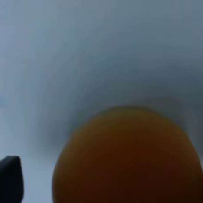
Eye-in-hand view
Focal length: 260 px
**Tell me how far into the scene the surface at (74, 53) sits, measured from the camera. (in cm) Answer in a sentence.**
From the lens, the surface at (74, 53) is about 12.8 cm away.

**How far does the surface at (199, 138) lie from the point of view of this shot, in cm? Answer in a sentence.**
From where the picture was taken, the surface at (199, 138) is about 14.6 cm away.

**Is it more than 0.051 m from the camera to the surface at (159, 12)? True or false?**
True.

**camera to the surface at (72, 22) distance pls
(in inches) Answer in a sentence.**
Seen from the camera, the surface at (72, 22) lies at a depth of 4.8 in.

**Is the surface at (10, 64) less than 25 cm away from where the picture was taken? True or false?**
True.

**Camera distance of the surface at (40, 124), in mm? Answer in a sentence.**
The surface at (40, 124) sits 144 mm from the camera.

